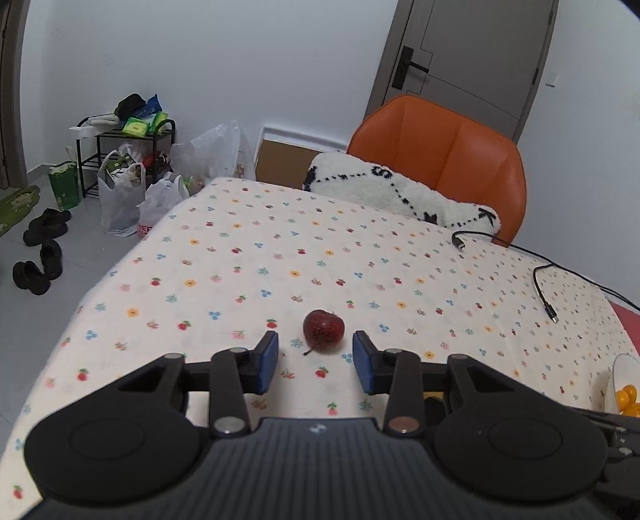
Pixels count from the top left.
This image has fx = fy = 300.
How much farther than point <124, 260> is point <302, 50> from the camera in cm?
Answer: 96.1 cm
How much farther than point <555, 298> is point <353, 161> from the camera in cm?
Answer: 34.3 cm
Estimate depth: point <335, 33>. I need it in cm.
Answer: 109.3 cm
If I'm looking through this camera, how far away is point <177, 164> in cm?
Answer: 128.3 cm
I want to know how far point <302, 50> is from point <353, 161>. I need it in cm.
Answer: 96.0 cm
Estimate the distance from the camera to point <371, 95>. I need it in cm.
Answer: 126.7 cm
Tell me the distance between point <335, 33> and point <555, 298>. I need it in cm.
Answer: 141.9 cm
